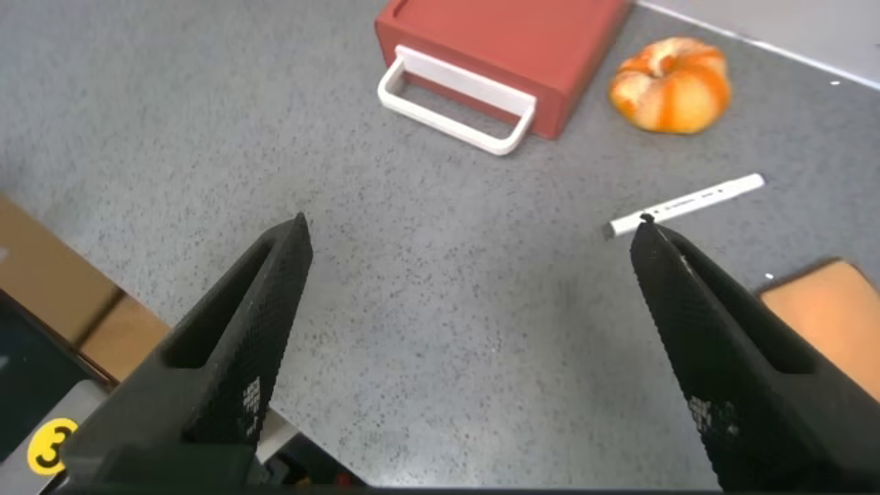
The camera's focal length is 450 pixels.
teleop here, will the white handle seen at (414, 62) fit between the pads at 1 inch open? No.
